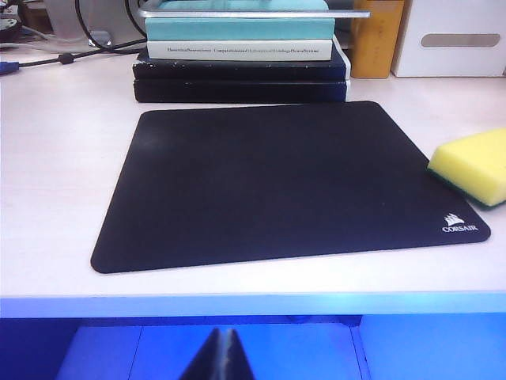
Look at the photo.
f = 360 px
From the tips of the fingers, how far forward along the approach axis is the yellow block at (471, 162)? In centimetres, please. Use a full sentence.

Depth-wise, along the approach, the yellow block at (471, 162) lies in front of the fingers by 23.0 centimetres.

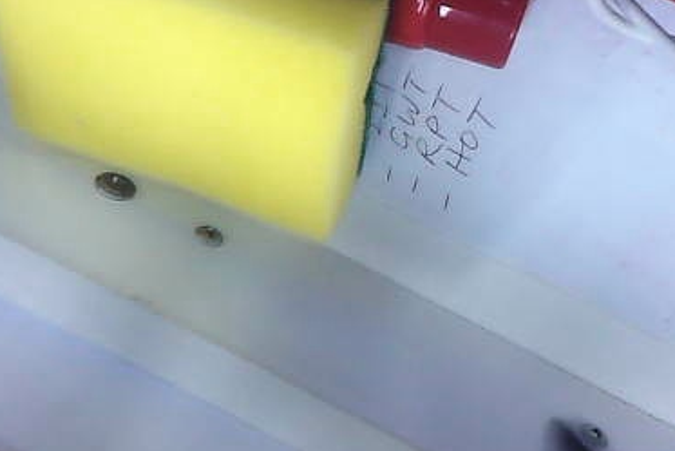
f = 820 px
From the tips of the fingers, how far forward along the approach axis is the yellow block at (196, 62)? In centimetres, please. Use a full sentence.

Depth-wise, along the approach, the yellow block at (196, 62) lies in front of the fingers by 10.7 centimetres.

